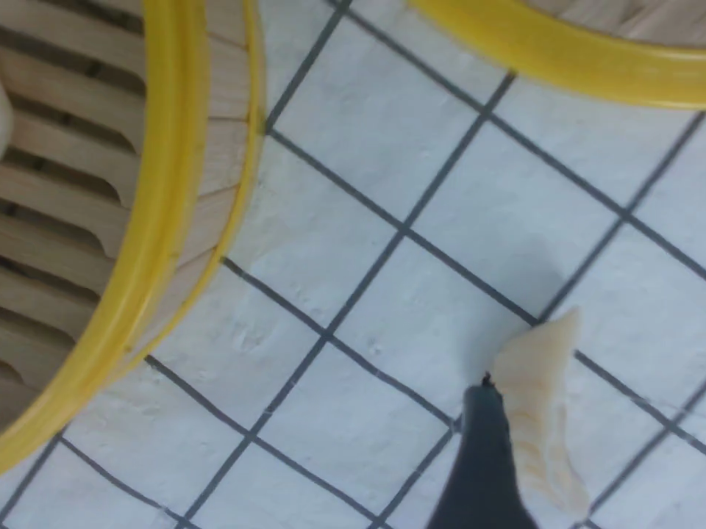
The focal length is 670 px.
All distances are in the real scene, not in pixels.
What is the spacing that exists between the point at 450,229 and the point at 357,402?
60 millimetres

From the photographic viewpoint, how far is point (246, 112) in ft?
0.57

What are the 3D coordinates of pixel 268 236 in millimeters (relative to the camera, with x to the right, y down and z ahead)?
(-25, -8, 197)

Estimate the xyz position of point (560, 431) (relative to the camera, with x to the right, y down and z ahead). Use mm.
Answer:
(59, 48, 187)

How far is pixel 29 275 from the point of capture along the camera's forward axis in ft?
0.59

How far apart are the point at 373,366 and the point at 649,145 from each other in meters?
0.10

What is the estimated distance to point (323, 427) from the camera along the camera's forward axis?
8.06 inches

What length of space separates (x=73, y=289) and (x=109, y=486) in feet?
0.24

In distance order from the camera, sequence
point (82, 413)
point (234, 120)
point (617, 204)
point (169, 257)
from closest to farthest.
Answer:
point (169, 257)
point (234, 120)
point (617, 204)
point (82, 413)

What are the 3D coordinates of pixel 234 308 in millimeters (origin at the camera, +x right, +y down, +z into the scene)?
(-35, 13, 202)

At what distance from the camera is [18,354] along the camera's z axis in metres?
0.18

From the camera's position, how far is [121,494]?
0.708ft

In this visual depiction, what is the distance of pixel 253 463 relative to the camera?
209mm

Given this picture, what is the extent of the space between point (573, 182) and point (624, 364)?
55 mm

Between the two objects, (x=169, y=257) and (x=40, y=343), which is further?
(x=40, y=343)

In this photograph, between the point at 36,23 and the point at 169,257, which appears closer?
the point at 169,257

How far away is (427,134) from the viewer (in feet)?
0.62

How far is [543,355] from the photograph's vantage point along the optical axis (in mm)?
187

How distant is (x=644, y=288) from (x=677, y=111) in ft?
0.16

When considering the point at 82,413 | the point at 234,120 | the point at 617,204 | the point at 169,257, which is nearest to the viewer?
the point at 169,257

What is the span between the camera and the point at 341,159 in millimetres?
191

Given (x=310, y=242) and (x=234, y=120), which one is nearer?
(x=234, y=120)

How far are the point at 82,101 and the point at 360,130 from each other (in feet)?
0.23
